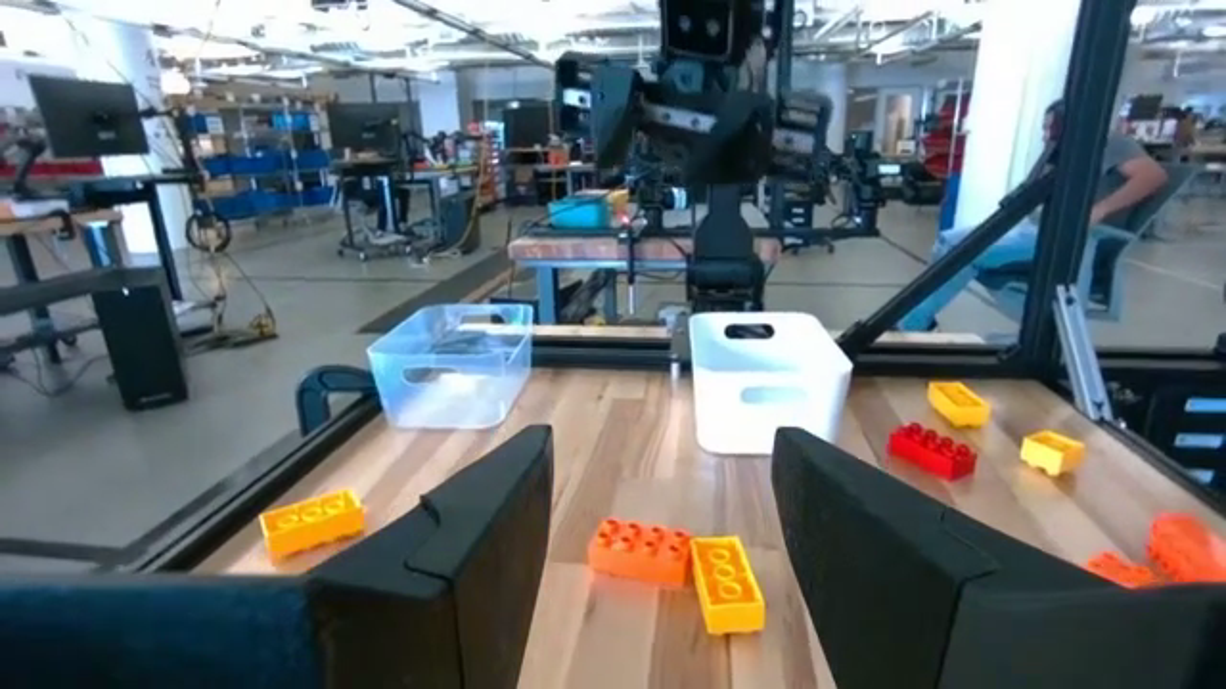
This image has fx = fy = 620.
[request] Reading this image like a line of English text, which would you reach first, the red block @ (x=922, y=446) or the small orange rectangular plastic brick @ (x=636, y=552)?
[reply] the small orange rectangular plastic brick
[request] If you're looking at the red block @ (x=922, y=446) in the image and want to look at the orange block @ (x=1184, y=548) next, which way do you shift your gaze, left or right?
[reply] right
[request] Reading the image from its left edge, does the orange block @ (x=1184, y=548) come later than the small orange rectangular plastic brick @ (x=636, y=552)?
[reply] yes
